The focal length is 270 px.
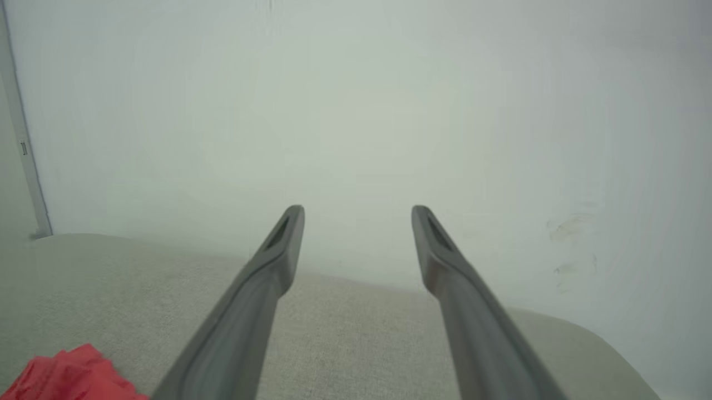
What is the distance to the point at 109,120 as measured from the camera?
70.0 centimetres

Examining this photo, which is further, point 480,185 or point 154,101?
point 154,101

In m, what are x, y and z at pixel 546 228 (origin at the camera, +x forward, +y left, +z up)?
(0.531, -0.383, -0.063)

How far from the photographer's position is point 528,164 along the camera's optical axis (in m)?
0.51

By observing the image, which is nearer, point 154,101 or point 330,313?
point 330,313

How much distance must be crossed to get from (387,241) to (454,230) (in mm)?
146

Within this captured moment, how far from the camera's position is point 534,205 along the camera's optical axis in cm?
52.7

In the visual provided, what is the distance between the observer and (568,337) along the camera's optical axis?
1.285 feet

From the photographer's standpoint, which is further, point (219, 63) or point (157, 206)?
point (157, 206)

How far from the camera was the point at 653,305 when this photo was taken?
51.6 cm

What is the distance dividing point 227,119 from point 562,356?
0.75 meters

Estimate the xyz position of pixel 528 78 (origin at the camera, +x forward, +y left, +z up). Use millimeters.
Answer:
(481, -315, 215)

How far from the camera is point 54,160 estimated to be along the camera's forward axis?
78.0 centimetres

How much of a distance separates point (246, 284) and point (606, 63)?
0.65m

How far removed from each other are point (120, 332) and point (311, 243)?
1.264ft

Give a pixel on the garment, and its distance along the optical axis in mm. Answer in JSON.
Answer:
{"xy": [73, 378], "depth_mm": 228}

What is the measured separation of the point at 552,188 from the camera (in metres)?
0.51

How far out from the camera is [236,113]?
2.034ft
